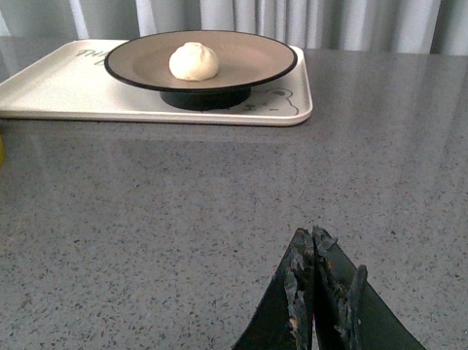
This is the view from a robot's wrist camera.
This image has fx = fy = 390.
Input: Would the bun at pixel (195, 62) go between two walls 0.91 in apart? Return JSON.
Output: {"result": false}
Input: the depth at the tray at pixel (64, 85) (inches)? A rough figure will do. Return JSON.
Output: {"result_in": 20}
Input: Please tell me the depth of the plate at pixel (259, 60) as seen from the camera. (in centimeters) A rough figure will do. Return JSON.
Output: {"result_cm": 51}
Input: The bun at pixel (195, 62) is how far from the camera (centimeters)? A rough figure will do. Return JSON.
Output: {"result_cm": 45}
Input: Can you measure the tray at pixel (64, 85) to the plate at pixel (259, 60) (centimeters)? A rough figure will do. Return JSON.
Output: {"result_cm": 25}
